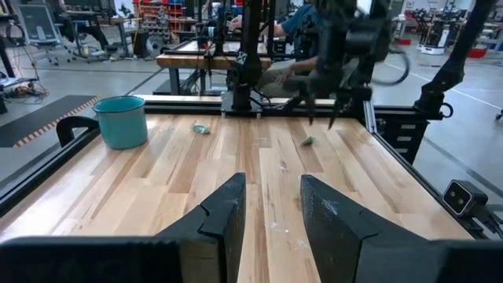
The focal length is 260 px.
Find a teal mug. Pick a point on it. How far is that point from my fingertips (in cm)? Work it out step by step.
Where the fingertips would meet: at (276, 188), depth: about 11.0 cm
Teal mug: at (112, 113), depth: about 54.0 cm
Ahead = object depth - fingertip depth = 54.0 - 11.0 = 43.0 cm
Right of the fingertips: about -31.0 cm
Down from the fingertips: about -8.4 cm
Total distance = sqrt(ahead^2 + right^2 + down^2) = sqrt(43.0^2 + (-31.0)^2 + (-8.4)^2) = 53.7 cm
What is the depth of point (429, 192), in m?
0.474
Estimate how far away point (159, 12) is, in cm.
475.2
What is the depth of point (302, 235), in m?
0.379
